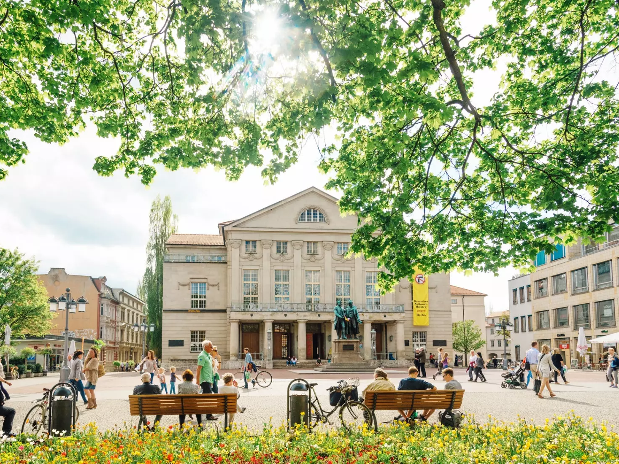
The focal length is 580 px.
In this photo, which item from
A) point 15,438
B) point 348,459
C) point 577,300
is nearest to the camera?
point 348,459

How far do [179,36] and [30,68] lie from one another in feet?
12.6

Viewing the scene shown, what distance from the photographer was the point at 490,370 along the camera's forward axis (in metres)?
47.0

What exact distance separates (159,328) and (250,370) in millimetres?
31909

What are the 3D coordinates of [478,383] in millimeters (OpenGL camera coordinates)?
(7584, -6798, -26275)

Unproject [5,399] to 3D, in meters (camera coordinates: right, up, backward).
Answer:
(-5.71, -3.14, -10.87)

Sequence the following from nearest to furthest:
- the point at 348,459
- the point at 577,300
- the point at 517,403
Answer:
the point at 348,459 → the point at 517,403 → the point at 577,300

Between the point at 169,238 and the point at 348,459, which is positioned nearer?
the point at 348,459

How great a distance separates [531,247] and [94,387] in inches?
469

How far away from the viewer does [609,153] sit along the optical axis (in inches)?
432

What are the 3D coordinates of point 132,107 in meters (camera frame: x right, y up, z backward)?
(-3.44, 2.43, -11.31)

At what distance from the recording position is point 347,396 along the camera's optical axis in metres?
11.1

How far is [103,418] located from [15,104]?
7.25m

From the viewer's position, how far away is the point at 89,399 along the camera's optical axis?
15.6 m

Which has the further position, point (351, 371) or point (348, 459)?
point (351, 371)

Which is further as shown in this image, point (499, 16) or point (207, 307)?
point (207, 307)

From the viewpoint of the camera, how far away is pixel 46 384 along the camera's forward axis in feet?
93.5

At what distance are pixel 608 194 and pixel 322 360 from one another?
148 feet

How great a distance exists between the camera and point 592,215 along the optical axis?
10.9 meters

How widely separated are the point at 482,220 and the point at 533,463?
6.55 metres

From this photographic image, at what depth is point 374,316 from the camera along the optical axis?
5388 centimetres

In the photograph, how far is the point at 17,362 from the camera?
40678mm

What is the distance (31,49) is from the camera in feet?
33.1
